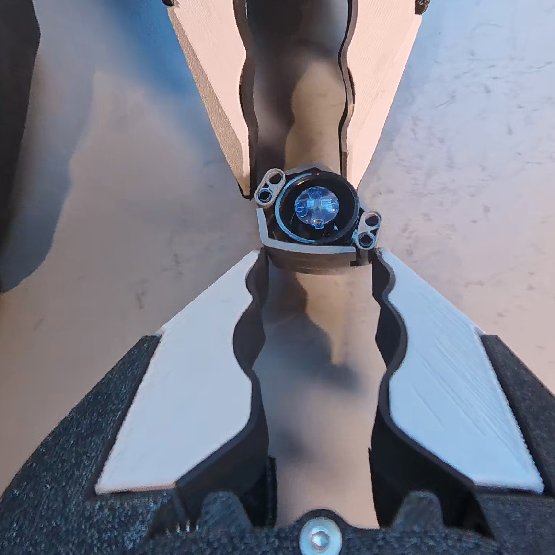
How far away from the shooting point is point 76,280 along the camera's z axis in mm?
180

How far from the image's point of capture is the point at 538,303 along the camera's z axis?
6.10 inches

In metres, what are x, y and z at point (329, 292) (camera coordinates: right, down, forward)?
(0.024, 0.007, 0.167)

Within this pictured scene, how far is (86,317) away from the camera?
17.7cm

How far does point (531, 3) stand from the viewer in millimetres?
184

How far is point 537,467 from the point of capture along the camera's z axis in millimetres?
59

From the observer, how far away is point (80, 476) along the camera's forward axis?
6.6 cm

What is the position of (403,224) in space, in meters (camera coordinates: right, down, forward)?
(0.058, -0.024, 0.169)

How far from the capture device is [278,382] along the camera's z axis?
0.162 m

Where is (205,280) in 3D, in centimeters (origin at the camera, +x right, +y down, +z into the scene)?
(-3.0, 0.2, 17.4)

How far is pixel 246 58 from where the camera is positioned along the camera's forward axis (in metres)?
0.133

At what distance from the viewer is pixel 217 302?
4.20 inches
